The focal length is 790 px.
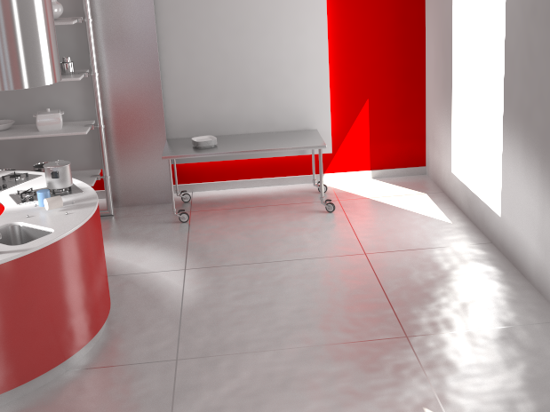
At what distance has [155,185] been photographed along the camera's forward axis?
821 centimetres

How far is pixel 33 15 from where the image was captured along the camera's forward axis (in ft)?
17.6

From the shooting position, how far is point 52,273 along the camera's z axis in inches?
190

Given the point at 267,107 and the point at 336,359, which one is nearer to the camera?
the point at 336,359

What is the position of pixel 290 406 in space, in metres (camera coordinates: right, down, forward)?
(0.09, 1.13, 4.53)

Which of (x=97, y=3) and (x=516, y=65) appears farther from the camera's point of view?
(x=97, y=3)

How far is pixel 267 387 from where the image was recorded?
473 centimetres

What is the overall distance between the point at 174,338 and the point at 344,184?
366cm

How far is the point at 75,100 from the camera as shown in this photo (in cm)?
795

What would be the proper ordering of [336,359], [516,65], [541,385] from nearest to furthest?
[541,385] → [336,359] → [516,65]

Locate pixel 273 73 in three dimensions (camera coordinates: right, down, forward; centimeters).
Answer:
(-2, -136, 800)

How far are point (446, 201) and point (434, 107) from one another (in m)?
1.06

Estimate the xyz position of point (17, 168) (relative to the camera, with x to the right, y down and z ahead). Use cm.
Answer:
(-259, -39, 812)

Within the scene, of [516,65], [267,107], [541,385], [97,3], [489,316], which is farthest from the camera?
[267,107]

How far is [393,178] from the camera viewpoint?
8669 mm

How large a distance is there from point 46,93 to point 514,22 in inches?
181

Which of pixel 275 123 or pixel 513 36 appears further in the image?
pixel 275 123

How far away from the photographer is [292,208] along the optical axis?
25.9ft

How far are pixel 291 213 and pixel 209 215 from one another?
82 cm

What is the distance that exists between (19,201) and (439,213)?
3847mm

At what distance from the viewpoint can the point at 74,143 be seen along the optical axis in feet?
26.5

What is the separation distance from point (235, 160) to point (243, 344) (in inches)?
142

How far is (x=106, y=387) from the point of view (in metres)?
4.87
